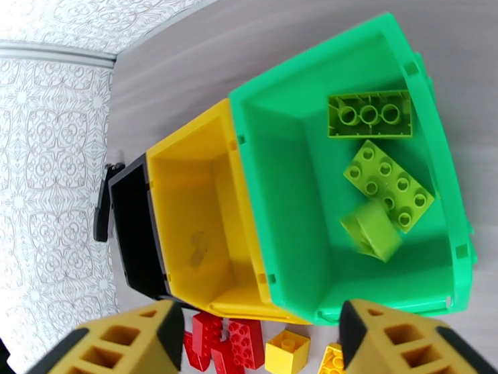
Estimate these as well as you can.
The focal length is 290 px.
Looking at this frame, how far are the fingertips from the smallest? approximately 9.5 centimetres
